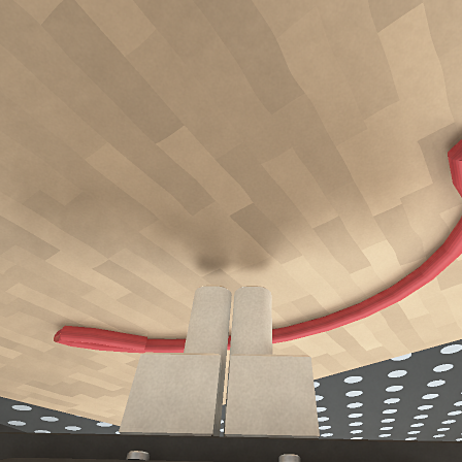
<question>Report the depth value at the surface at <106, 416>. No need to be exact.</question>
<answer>246 mm.</answer>
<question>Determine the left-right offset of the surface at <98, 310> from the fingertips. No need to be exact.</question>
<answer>62 mm left.</answer>
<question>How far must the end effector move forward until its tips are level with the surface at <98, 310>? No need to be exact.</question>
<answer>6 mm.</answer>
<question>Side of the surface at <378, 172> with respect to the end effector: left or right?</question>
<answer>Right.</answer>
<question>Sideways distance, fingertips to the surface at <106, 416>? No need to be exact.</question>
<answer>106 mm left.</answer>
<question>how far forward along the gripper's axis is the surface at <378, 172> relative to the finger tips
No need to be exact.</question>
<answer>11 mm.</answer>
